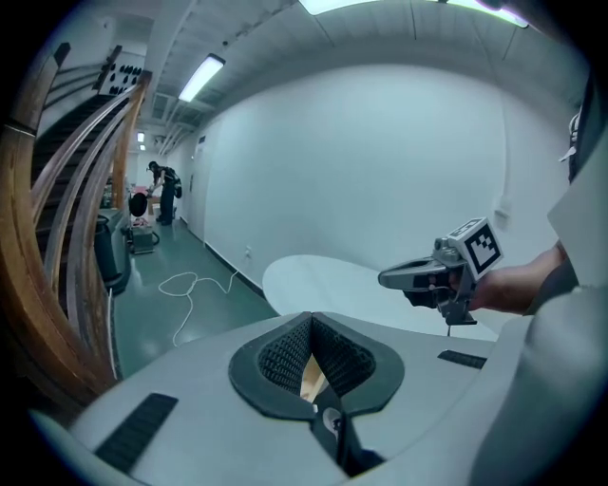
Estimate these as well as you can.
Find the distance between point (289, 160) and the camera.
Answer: About 103.5cm
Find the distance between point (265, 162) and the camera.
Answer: About 116.7cm
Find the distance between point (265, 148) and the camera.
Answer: About 115.3cm
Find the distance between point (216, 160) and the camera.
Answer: About 166.4cm
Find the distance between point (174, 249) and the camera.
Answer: About 171.7cm
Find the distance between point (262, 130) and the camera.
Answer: About 115.2cm
